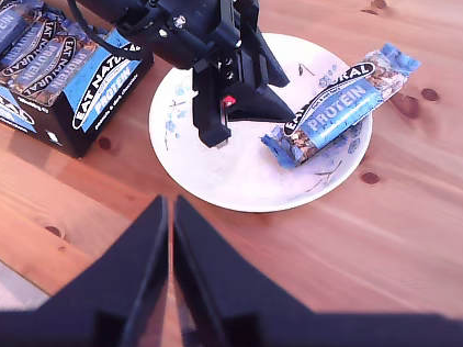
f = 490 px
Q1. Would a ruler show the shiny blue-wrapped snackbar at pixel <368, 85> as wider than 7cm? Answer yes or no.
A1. no

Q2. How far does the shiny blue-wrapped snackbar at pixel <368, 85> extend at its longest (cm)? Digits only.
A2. 13.4

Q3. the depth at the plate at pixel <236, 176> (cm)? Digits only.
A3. 44.0

